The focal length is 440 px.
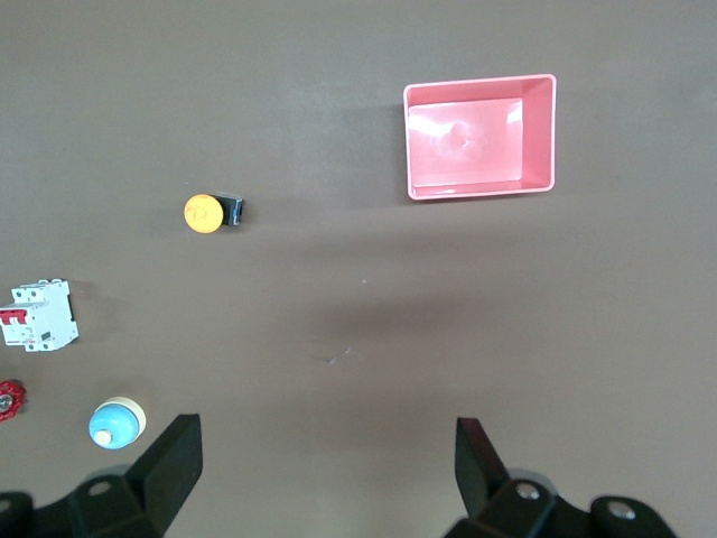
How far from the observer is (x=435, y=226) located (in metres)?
0.509

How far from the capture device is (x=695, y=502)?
0.580 m

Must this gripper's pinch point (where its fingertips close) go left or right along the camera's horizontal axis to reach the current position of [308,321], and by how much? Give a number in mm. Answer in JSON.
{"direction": "left", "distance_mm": 55}

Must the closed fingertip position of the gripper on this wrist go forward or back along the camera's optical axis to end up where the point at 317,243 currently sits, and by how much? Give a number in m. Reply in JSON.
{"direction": "forward", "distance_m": 0.353}

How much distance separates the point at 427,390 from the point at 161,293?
0.355 meters

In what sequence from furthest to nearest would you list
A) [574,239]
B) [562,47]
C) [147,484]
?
[574,239], [562,47], [147,484]

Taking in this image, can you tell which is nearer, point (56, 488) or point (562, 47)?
point (562, 47)

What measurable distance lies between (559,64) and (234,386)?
1.774 feet

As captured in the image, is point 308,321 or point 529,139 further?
point 308,321

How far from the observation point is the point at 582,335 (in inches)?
21.01

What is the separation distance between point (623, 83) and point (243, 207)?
17.59 inches

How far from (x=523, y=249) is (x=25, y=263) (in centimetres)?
60.8

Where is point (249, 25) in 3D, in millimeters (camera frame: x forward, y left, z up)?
(466, 121, 266)

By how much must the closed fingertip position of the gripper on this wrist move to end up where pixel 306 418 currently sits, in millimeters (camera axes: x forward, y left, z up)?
(404, 61, -134)

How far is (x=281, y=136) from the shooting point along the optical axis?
1.609 feet

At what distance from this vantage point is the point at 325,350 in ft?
1.791

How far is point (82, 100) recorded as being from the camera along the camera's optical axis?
48.7 cm

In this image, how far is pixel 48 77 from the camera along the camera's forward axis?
0.482 m

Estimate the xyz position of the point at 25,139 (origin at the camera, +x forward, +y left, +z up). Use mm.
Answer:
(497, 389, 152)

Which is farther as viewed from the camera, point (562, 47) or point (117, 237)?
point (117, 237)

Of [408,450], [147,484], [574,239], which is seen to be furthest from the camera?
[408,450]

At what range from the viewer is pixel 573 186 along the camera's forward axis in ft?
1.624

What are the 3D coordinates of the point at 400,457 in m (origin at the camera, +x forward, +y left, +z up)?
(0.577, -0.052, -0.250)

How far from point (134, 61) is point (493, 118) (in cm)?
40.3

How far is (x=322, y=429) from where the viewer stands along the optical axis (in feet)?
1.874

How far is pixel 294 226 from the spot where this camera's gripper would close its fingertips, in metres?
0.373

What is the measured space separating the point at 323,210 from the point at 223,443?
34.1 cm
